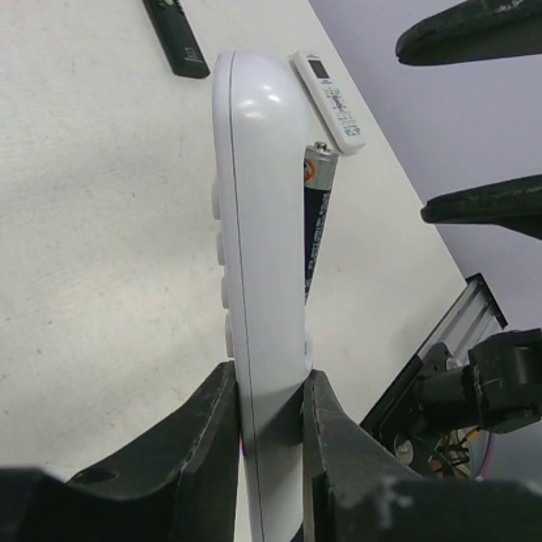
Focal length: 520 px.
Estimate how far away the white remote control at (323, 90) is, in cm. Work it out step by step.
Actual size ≈ 13.2 cm
Endpoints: (303, 51), (356, 151)
Size in pixels = sqrt((356 - 303)^2 + (151 - 51)^2) = 113 px
Depth = focal length * actual size / size in pixels = 520 * 13.2 / 113 = 60.7 cm
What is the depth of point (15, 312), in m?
0.300
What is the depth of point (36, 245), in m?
0.322
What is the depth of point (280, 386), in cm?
12.4
